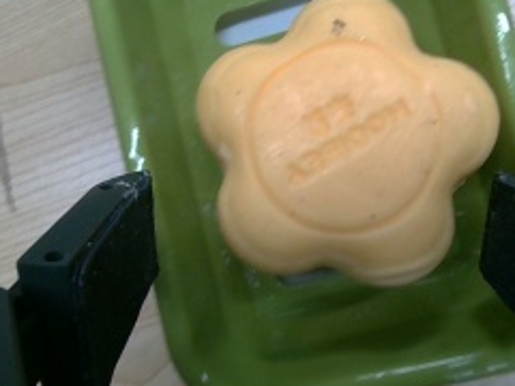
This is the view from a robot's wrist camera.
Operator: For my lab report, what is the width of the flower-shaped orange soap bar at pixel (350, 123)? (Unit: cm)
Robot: About 5.3cm
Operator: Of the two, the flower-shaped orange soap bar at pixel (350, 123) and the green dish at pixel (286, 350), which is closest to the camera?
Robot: The flower-shaped orange soap bar
